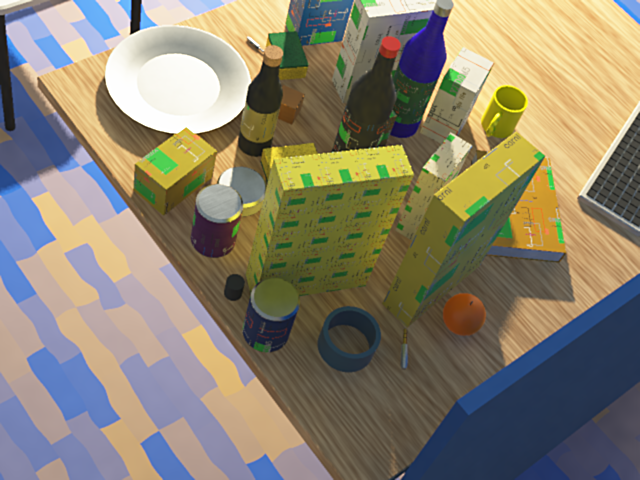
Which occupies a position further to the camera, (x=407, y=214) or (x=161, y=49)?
(x=161, y=49)

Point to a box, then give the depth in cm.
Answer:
(456, 95), 175.5 cm

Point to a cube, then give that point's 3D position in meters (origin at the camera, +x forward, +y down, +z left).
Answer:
(290, 104), at (1.784, -0.242, 0.053)

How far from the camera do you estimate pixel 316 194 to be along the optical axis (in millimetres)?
1376

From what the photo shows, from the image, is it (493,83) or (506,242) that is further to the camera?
(493,83)

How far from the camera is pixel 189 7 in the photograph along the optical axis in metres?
3.118

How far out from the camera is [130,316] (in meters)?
2.488

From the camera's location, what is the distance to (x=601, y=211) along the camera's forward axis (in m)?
1.831

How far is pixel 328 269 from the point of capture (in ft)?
5.144

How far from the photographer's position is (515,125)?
6.159 ft

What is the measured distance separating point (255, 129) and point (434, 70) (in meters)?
0.321

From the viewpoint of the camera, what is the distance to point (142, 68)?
1.818 meters

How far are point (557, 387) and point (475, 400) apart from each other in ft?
1.299

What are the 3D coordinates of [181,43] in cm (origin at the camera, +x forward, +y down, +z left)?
(186.0, -36.6, 25.8)

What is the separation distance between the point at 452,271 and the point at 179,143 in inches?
19.44

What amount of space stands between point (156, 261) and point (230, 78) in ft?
2.860

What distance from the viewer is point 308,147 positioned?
1745 mm

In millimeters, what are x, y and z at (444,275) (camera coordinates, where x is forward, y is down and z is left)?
(1542, 55, -192)

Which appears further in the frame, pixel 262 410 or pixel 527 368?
pixel 262 410
